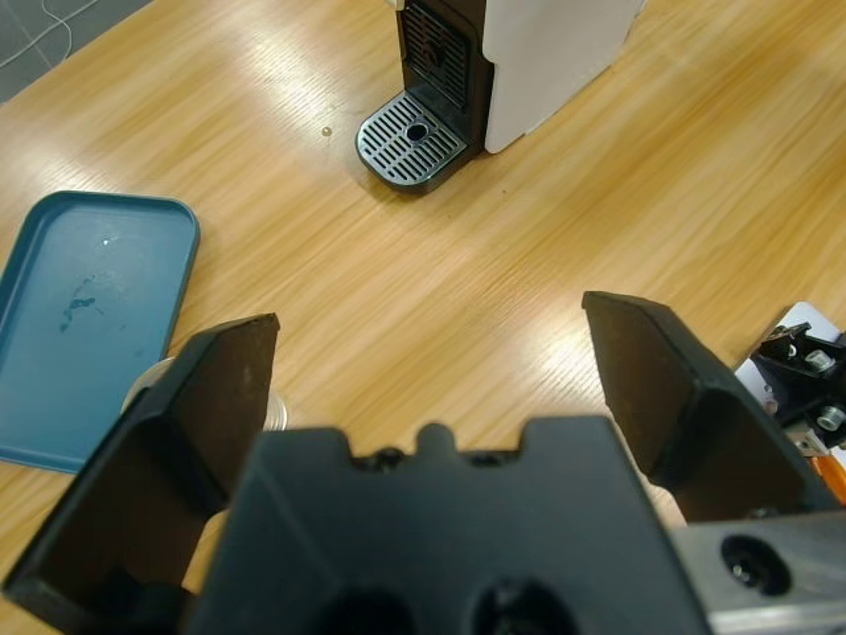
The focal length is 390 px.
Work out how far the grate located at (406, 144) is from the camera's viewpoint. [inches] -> 13.5
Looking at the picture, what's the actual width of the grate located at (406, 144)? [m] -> 0.075
